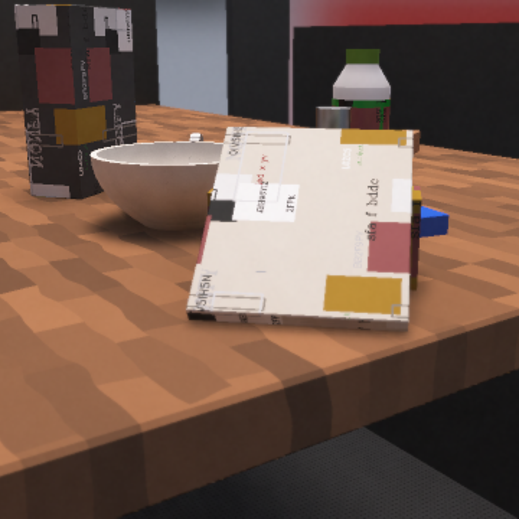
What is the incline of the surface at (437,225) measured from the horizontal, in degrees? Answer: 90
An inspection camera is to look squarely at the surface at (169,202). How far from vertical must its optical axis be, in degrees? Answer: 56
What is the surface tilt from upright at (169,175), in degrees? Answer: 9
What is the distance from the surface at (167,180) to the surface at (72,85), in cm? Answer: 15.6
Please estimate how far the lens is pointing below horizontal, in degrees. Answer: 16
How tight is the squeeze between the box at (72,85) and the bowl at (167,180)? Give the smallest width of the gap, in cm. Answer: 5.4
